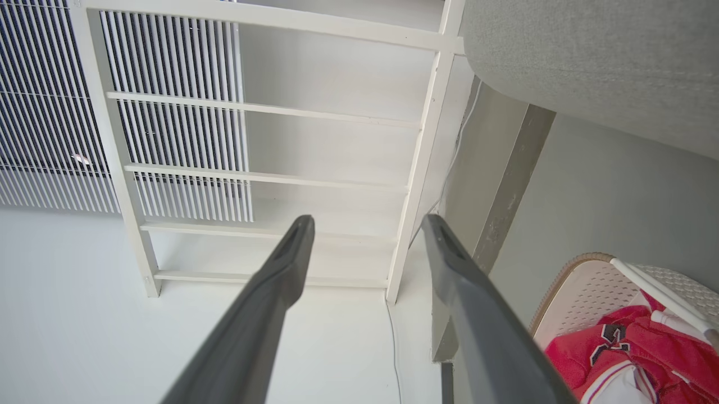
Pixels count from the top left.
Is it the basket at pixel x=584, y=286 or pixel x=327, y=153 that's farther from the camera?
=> Pixel x=327, y=153
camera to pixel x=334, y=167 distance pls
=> Around 105.5 cm
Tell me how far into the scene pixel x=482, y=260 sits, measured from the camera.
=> Around 79.2 cm
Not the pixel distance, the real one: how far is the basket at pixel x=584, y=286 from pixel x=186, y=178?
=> Around 101.4 cm
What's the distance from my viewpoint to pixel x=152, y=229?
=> Around 87.0 cm
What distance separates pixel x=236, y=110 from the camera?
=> Around 75.4 cm
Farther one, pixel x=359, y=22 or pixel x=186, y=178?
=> Pixel x=186, y=178
